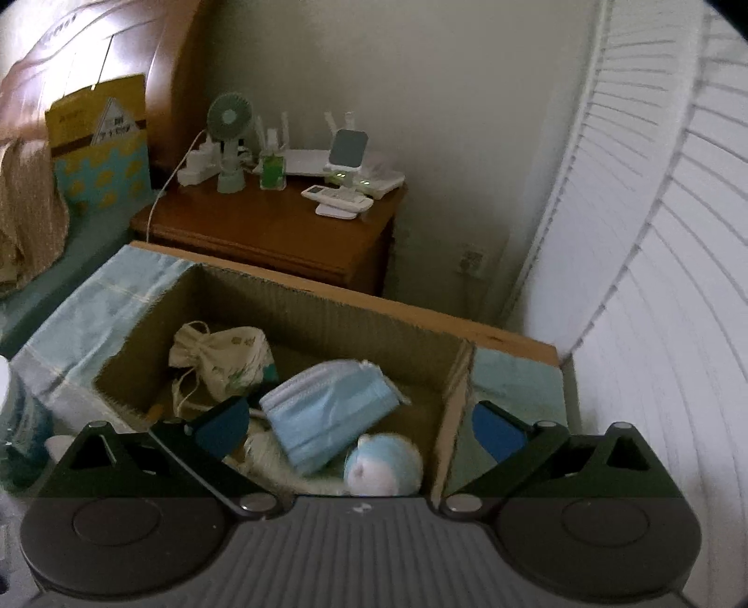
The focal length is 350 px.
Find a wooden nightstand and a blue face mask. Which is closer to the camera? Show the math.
Wooden nightstand: at (255, 227), depth ≈ 54.9 cm
Blue face mask: at (318, 412), depth ≈ 21.4 cm
Compare the depths: 21.4 < 54.9
Answer: blue face mask
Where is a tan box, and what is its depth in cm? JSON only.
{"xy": [310, 322], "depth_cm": 26.0}
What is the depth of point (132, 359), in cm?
20.2
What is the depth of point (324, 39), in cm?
58.5
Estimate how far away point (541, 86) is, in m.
0.535
